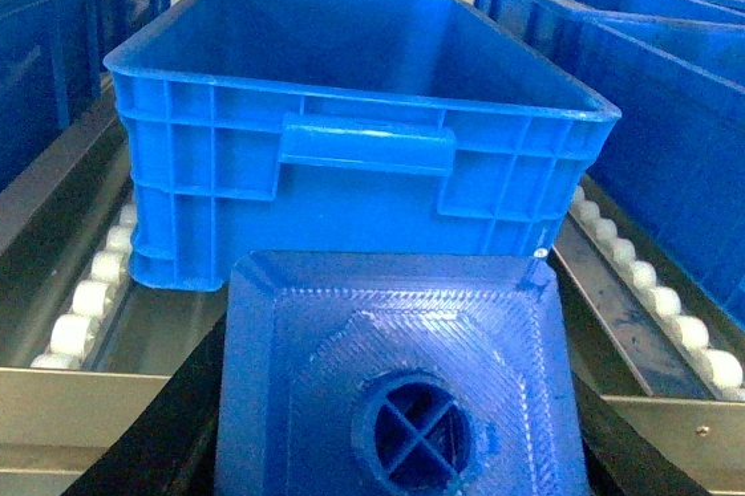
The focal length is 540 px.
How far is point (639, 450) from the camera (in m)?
0.065
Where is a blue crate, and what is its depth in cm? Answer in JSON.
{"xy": [409, 374], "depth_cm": 6.2}
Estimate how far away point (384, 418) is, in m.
0.062
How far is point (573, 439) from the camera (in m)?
0.064
